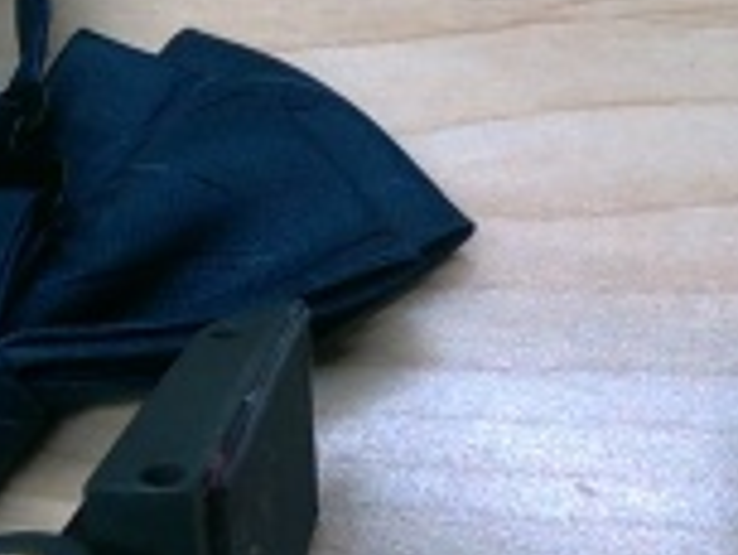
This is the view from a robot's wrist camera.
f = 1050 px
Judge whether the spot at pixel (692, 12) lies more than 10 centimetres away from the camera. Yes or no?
Yes

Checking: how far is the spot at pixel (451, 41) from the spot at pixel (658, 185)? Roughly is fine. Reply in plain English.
The vector from the spot at pixel (451, 41) to the spot at pixel (658, 185) has a length of 4 centimetres.

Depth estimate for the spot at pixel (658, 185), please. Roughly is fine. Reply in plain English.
The distance from the camera to the spot at pixel (658, 185) is 13 centimetres.

